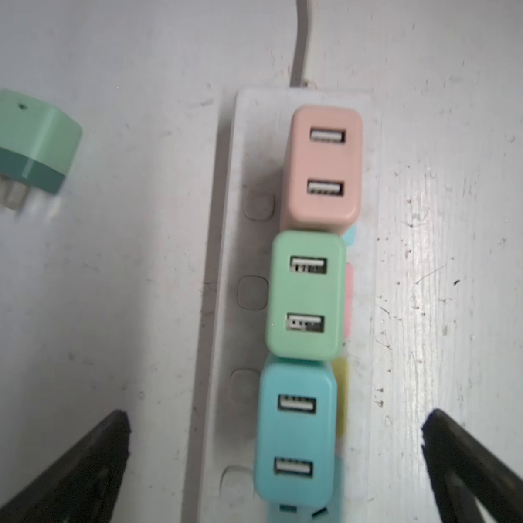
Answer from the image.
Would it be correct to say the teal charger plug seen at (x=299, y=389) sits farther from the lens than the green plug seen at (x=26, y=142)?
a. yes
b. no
b
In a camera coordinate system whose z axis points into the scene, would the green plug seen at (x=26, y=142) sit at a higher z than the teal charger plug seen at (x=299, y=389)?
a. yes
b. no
a
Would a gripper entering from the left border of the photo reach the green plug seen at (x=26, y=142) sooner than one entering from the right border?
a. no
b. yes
b
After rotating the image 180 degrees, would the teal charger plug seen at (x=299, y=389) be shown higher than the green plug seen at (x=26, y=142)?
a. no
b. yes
b
